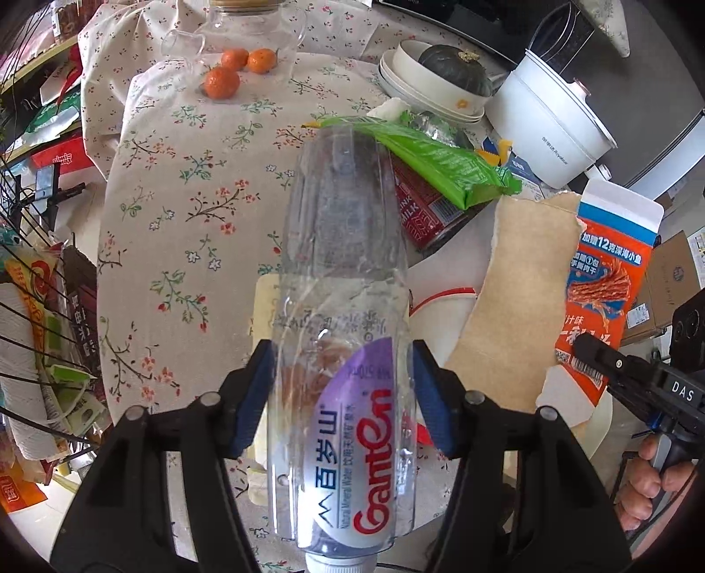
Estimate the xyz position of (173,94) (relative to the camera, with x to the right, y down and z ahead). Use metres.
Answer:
(-0.201, -0.219, 0.222)

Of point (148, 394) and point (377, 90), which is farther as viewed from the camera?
point (377, 90)

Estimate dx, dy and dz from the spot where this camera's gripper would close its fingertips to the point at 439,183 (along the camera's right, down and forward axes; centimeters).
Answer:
(5.8, -9.0, 1.6)

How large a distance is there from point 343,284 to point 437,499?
0.190 metres

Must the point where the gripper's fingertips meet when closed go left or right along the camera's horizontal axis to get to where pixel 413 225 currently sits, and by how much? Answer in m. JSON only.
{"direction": "right", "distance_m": 0.058}

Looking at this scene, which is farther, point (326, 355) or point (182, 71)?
point (182, 71)

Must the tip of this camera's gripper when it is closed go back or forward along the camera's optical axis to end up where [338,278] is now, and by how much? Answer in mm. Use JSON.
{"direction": "back", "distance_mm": 24}

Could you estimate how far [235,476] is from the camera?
0.418 feet

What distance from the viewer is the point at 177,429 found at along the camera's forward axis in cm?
6.1

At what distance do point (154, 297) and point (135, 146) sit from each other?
168 mm

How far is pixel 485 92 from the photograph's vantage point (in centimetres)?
26.7

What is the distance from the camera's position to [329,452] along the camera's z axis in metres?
0.073

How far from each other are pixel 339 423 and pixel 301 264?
0.065 m

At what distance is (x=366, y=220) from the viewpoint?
0.402ft

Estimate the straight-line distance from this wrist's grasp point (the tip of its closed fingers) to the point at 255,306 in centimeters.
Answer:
6.1

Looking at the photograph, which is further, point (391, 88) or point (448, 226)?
point (391, 88)

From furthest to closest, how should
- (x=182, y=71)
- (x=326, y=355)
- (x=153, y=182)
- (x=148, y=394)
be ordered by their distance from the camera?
(x=182, y=71) → (x=153, y=182) → (x=148, y=394) → (x=326, y=355)

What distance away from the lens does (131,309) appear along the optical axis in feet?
0.478

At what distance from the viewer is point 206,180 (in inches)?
7.77

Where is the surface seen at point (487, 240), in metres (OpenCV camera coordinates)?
(0.129, -0.032, 0.212)

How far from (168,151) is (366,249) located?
0.723 ft

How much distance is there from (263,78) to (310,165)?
244 mm

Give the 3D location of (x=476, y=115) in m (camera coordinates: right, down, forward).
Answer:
(0.192, -0.230, 0.299)

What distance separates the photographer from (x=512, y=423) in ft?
0.198

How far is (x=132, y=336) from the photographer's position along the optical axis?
0.140m

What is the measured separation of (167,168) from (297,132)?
13.3cm

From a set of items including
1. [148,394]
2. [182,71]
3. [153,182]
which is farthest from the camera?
[182,71]
